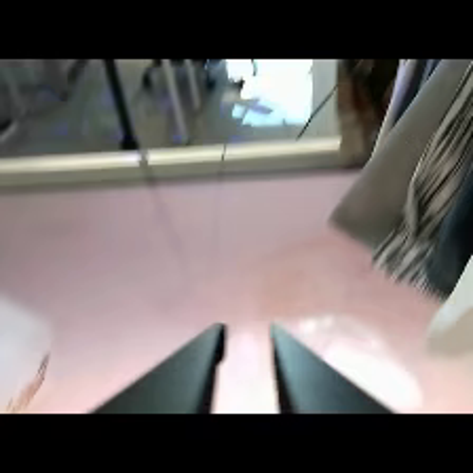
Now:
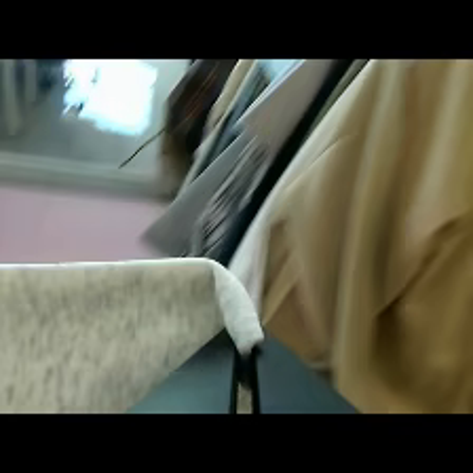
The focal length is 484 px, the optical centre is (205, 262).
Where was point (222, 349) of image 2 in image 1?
on the gripper
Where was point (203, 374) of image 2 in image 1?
on the gripper
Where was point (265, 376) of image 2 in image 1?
on the gripper
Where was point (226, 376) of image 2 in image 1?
on the gripper
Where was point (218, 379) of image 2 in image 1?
on the gripper
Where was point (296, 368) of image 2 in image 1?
on the gripper
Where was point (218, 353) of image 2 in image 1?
on the gripper
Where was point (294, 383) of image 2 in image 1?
on the gripper
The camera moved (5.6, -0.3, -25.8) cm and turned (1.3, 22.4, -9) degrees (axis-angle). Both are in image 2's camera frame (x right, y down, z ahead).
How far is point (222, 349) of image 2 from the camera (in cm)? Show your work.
Same point in image 1: it moves with the camera, so can't triangulate
Estimated depth ~ 13.9 cm
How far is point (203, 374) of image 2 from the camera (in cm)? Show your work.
Same point in image 1: it moves with the camera, so can't triangulate
Estimated depth ~ 12.2 cm
